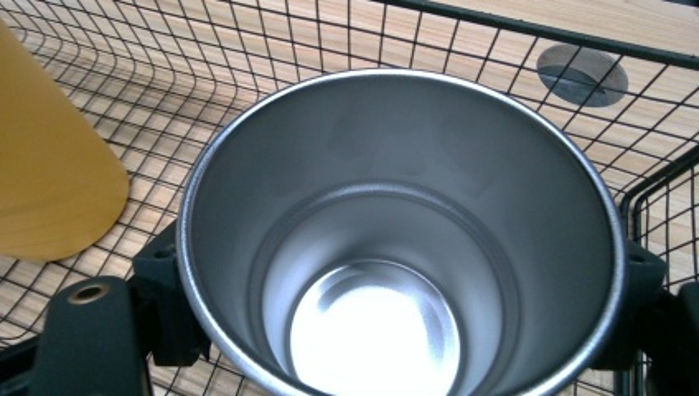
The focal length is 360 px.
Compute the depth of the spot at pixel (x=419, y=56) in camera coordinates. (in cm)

Depth: 21 centimeters.

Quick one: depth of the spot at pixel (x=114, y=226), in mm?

I'd estimate 165 millimeters.

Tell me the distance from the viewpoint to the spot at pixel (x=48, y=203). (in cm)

The depth is 13 centimeters.

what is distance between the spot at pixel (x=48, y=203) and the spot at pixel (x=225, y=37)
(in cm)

It comes to 14 centimeters.

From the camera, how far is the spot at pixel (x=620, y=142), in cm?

Roughly 18 centimeters.

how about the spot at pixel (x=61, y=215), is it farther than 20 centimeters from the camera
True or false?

False.

